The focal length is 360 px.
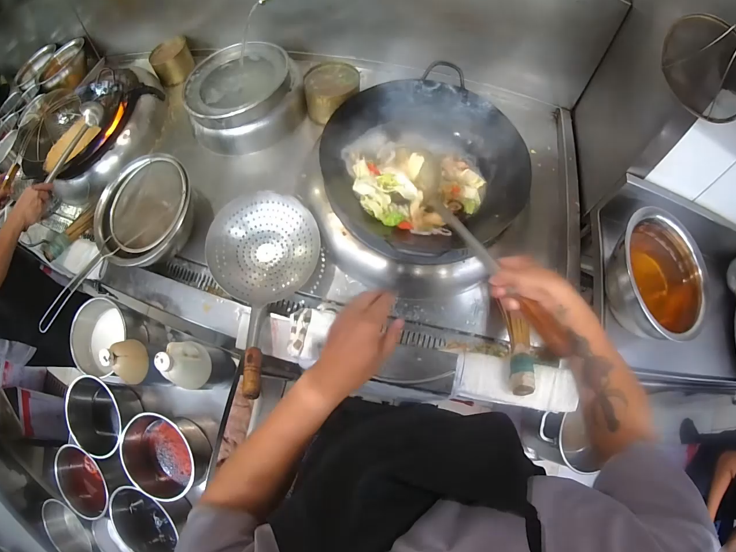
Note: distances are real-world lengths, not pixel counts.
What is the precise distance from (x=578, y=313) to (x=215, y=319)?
27.63 inches

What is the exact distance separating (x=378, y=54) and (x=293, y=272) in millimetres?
773

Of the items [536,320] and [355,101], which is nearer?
[536,320]

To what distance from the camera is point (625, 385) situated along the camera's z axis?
344 millimetres

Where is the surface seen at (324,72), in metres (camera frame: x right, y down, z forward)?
(-0.121, -0.549, 0.854)

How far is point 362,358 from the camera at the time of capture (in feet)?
1.373

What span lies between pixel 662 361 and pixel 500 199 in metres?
0.584

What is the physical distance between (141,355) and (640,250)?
3.452ft

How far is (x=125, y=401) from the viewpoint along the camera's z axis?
643 mm

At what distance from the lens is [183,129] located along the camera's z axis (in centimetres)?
94.9

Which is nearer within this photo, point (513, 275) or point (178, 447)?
point (513, 275)

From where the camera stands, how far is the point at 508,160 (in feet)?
2.297

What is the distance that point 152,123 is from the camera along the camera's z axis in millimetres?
930

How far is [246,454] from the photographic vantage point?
369 mm

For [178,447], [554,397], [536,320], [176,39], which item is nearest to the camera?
[536,320]

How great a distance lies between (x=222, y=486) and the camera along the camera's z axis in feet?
1.141

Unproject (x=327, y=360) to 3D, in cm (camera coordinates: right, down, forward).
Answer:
(-4.9, 10.2, 42.0)

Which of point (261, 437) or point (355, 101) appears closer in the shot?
point (261, 437)

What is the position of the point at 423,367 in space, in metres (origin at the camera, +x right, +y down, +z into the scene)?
(0.107, 0.181, 0.684)

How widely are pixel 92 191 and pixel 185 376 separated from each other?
0.778m

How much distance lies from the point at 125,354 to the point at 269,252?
0.400 metres

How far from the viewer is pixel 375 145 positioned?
2.546 feet

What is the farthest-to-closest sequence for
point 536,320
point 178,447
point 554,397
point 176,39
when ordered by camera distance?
1. point 176,39
2. point 554,397
3. point 178,447
4. point 536,320
